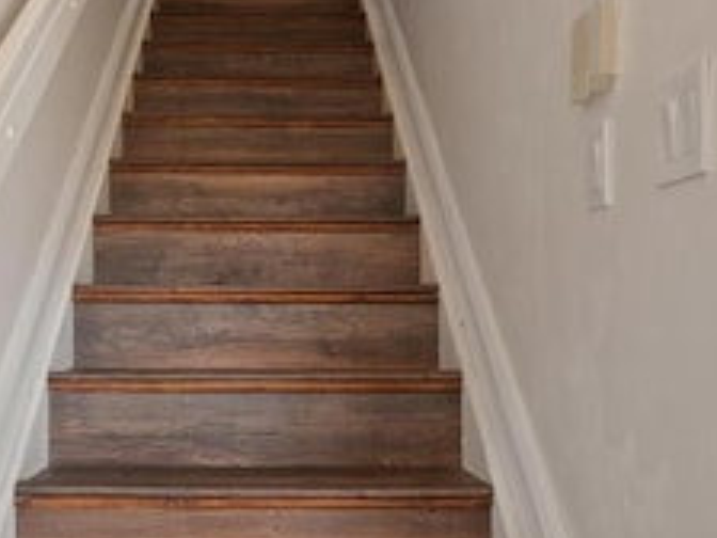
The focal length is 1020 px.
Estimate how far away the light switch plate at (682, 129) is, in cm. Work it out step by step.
Endpoints: (692, 62), (692, 179)
Physical size ~ 11.3 cm
Size in the image = 179 - 62 = 117 px
Depth = focal length * physical size / size in the image = 1020 * 11.3 / 117 = 98.5 cm
